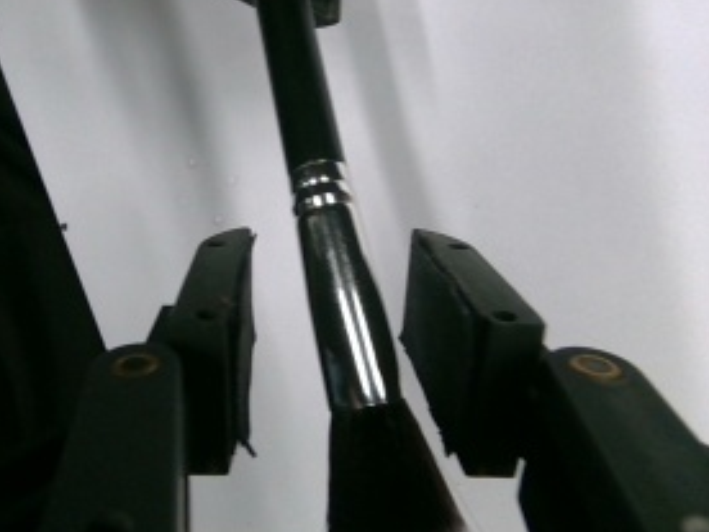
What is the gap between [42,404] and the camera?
245mm

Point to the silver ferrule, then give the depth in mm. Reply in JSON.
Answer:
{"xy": [345, 319], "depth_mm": 88}

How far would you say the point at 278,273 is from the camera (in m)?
0.202

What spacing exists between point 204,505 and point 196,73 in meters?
0.166

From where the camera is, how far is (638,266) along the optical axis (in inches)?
8.21

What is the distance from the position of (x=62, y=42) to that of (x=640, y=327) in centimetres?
22.8

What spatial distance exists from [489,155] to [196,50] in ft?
0.351

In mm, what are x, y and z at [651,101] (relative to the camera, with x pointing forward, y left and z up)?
(198, -97, 55)

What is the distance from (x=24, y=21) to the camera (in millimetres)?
180

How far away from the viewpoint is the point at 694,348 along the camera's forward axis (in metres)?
0.216

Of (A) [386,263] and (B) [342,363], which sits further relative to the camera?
(A) [386,263]

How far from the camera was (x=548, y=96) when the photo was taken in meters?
0.195

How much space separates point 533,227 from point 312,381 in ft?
0.317

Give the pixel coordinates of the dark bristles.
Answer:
[391, 492]

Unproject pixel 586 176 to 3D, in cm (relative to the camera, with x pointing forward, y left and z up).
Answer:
(20.1, -7.8, 3.1)

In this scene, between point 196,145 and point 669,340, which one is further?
point 669,340

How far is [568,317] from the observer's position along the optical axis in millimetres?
211

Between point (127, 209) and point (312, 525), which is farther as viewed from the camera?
point (312, 525)

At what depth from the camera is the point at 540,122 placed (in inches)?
7.75
